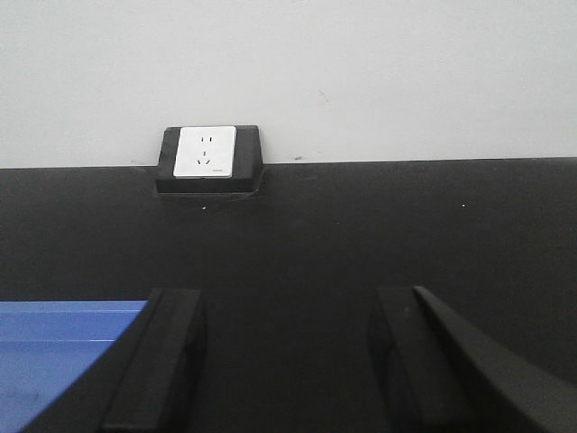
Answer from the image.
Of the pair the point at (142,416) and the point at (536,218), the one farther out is the point at (536,218).
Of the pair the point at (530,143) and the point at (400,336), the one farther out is the point at (530,143).
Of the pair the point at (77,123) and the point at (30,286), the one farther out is the point at (77,123).
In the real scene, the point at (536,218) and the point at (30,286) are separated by 24 inches, point to point.
